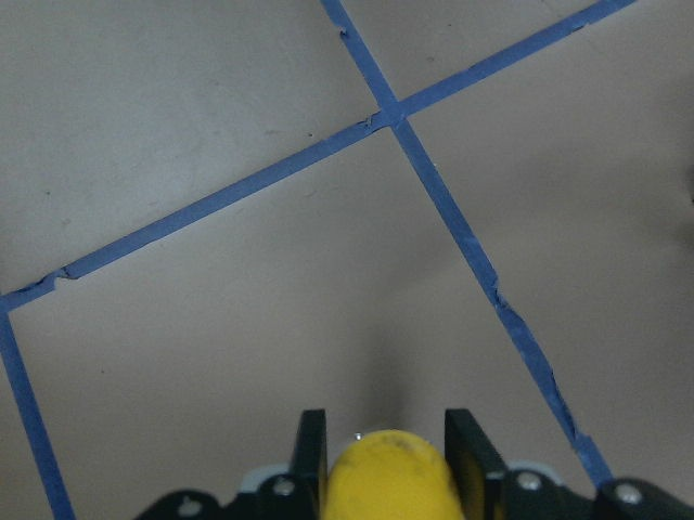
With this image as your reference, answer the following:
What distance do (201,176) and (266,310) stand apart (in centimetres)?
8.5

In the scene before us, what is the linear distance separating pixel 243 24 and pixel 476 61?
0.454 feet

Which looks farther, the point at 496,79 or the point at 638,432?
the point at 496,79

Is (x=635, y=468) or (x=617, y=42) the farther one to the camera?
(x=617, y=42)

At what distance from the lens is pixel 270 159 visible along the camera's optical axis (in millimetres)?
279

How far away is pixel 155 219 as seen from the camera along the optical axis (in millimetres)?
278

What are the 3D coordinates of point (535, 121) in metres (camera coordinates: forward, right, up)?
(0.269, 0.098, 0.073)

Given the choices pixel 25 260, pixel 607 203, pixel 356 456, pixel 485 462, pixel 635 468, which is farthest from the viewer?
pixel 25 260

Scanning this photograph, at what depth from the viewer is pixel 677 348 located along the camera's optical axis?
0.239m

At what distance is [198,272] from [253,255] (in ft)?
0.101

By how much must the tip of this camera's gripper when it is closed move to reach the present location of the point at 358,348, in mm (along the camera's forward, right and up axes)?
(94, -8, 14)

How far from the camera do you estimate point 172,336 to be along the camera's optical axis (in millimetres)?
264

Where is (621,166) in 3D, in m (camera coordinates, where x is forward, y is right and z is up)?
(0.260, 0.139, 0.047)

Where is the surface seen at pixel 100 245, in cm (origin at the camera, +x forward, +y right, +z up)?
(27.8, -14.0, 0.6)

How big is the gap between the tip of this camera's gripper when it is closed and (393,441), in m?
0.009

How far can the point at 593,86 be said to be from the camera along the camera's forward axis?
27.0cm

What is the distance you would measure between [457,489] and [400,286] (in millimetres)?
124

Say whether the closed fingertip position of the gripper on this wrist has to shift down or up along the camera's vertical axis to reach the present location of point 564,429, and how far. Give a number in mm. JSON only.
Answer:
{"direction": "down", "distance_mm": 22}

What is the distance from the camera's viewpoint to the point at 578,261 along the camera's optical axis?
0.252m

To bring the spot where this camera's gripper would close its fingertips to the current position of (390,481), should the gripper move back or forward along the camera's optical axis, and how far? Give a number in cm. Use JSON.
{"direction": "back", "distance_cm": 2.2}

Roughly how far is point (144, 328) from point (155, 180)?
0.273 ft

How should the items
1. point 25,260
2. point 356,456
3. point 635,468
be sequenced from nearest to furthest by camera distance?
point 356,456
point 635,468
point 25,260

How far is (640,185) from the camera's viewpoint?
25.7cm

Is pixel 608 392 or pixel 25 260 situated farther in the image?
pixel 25 260

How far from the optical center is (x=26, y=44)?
309mm

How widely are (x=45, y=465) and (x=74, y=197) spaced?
144 mm

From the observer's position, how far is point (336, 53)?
288 millimetres
